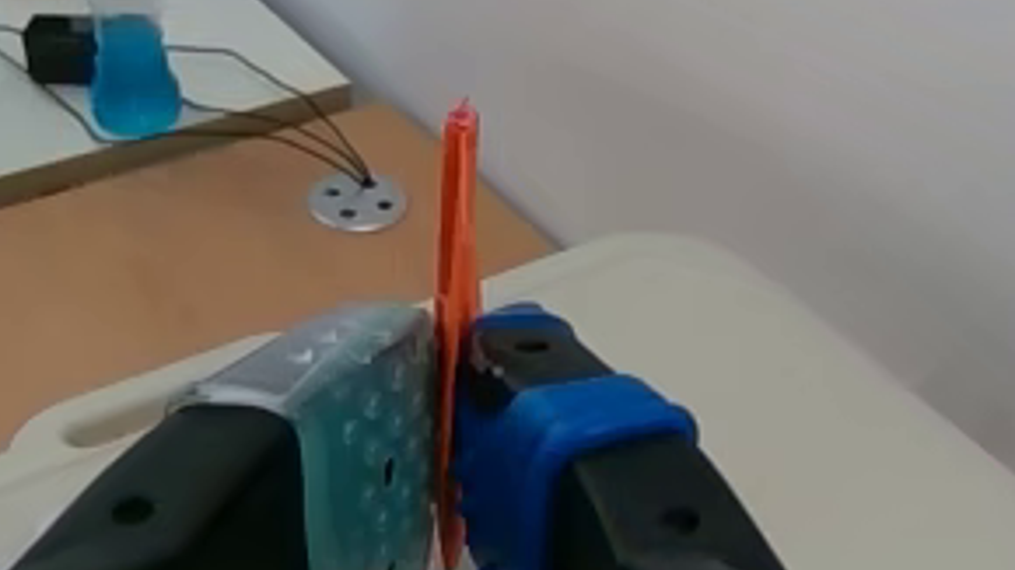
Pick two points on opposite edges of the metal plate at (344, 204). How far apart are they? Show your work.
Actual size: about 7.1 cm
Opposite edges: (309, 204), (404, 204)
Apparent size = 404 - 309 = 95 px
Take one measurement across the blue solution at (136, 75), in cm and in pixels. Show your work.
Actual size: about 9.4 cm
Opposite edges: (136, 15), (136, 138)
Apparent size = 138 - 15 = 123 px
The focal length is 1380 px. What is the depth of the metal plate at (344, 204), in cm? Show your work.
Distance from the camera = focal length * actual size / apparent size = 1380 * 7.1 / 95 = 103.1 cm
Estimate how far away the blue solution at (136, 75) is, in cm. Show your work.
Distance from the camera = focal length * actual size / apparent size = 1380 * 9.4 / 123 = 105.5 cm
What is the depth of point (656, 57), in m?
0.872
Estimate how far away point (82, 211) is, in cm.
101.0
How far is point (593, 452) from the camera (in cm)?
10.1
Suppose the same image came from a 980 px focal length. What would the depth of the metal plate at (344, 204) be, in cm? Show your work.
Distance from the camera = focal length * actual size / apparent size = 980 * 7.1 / 95 = 73.2 cm
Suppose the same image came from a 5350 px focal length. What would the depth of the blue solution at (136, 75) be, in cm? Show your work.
Distance from the camera = focal length * actual size / apparent size = 5350 * 9.4 / 123 = 408.9 cm
